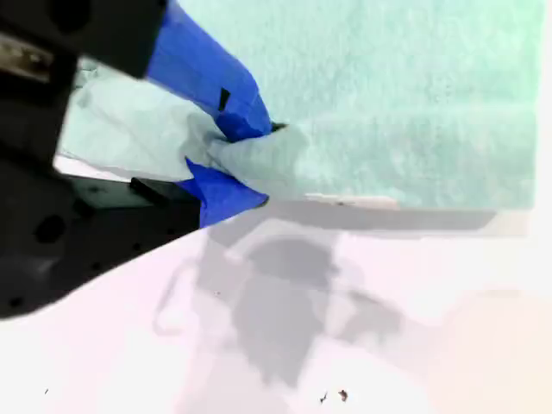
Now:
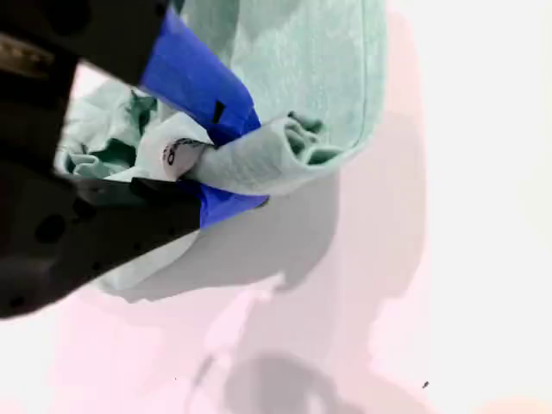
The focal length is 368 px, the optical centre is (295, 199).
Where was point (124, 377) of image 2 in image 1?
[160, 313]
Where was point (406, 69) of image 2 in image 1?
out of view
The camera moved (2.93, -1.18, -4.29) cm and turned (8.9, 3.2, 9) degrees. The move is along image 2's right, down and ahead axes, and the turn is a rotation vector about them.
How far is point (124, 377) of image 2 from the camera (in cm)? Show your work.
Same point in image 1: (160, 313)
Lens distortion: too large to triangulate
Depth by eye ≈ 18.4 cm
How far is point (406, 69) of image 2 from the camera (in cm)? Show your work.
Same point in image 1: out of view, so can't triangulate
Depth by eye ≈ 15.4 cm
